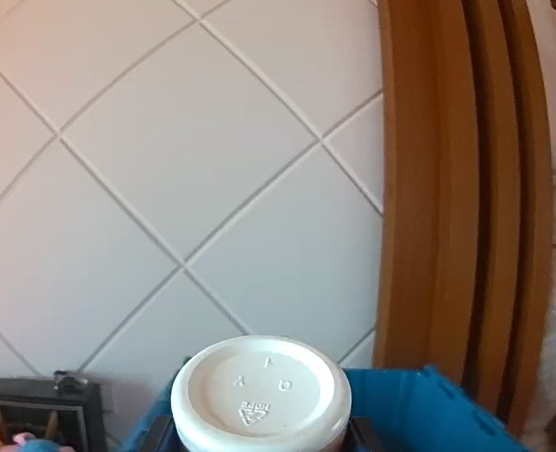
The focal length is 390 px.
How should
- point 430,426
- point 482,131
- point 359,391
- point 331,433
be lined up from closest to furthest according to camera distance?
1. point 331,433
2. point 430,426
3. point 359,391
4. point 482,131

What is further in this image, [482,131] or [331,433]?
[482,131]

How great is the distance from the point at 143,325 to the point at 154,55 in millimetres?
612

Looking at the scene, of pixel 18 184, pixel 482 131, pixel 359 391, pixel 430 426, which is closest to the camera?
pixel 430 426

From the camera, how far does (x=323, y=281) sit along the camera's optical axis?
2.858ft

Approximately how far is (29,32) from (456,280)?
1.158m

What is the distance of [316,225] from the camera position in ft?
2.868

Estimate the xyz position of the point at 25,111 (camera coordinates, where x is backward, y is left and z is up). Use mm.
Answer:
(-751, 563, 301)

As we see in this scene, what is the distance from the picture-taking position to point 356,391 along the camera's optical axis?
22.24 inches

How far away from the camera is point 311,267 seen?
0.867 meters

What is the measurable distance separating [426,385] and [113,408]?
66.1 cm

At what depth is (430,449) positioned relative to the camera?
45.9 centimetres

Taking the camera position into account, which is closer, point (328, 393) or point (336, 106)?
point (328, 393)

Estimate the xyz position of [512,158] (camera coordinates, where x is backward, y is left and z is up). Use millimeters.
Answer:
(-823, -554, 193)

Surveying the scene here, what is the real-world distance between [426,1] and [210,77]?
575 millimetres

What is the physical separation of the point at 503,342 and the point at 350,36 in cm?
83.3

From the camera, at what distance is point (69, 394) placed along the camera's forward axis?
2.129ft

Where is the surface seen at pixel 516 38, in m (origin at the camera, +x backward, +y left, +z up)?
(-0.860, -0.643, 0.563)

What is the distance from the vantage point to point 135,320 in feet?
2.568

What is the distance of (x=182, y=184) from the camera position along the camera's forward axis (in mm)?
819

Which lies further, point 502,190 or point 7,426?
point 502,190

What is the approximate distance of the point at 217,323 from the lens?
819 millimetres

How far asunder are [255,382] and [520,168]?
100.3cm
